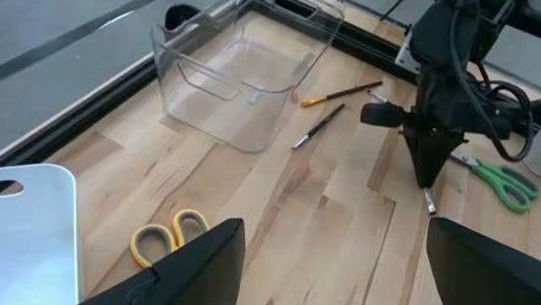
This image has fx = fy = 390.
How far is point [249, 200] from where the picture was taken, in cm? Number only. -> 43.3
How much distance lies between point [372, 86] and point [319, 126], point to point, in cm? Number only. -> 15.2
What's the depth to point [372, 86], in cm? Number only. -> 62.7
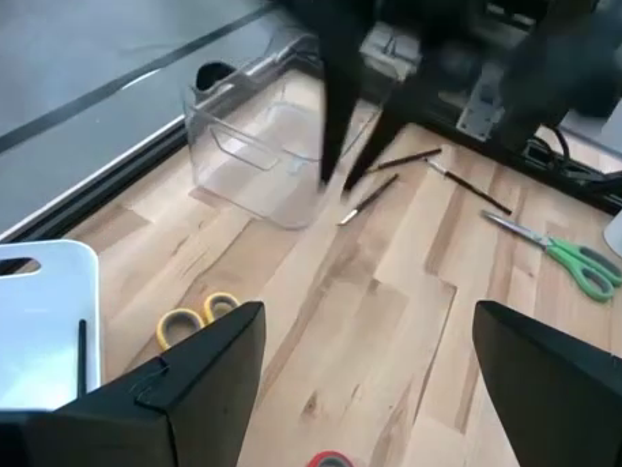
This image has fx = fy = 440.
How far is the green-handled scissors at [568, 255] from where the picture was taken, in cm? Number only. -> 53.3
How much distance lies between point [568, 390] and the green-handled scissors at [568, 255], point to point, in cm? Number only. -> 54.2
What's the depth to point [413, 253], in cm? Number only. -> 49.4
